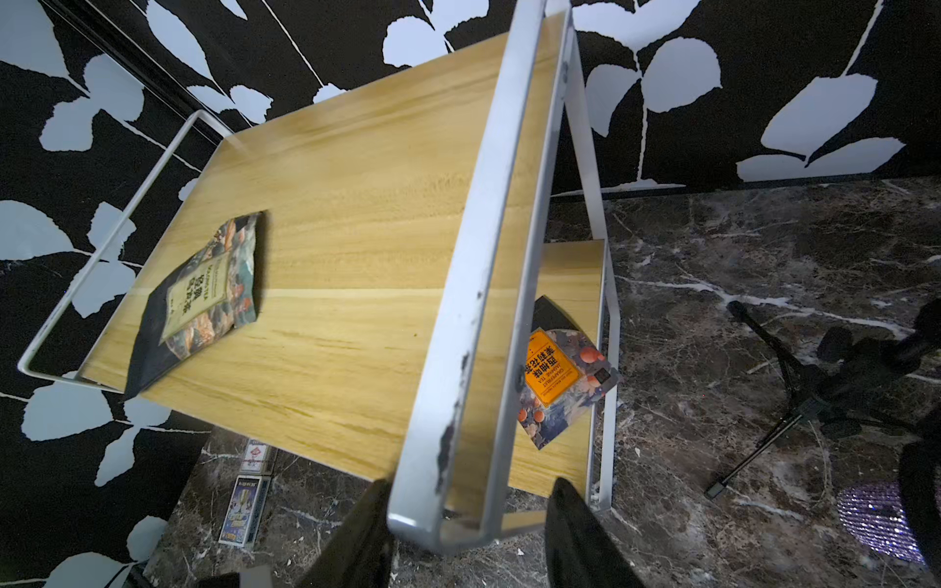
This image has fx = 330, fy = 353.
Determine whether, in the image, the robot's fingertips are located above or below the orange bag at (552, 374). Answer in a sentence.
The robot's fingertips appear below the orange bag at (552, 374) in the image.

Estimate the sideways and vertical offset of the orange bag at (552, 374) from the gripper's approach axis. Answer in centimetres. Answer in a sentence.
The in-plane displacement from the gripper axis to the orange bag at (552, 374) amounts to 6.4 centimetres to the right and 7.1 centimetres down.

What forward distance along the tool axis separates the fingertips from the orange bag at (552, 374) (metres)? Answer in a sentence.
The remaining forward travel before the fingers are even with the orange bag at (552, 374) is 0.141 metres.

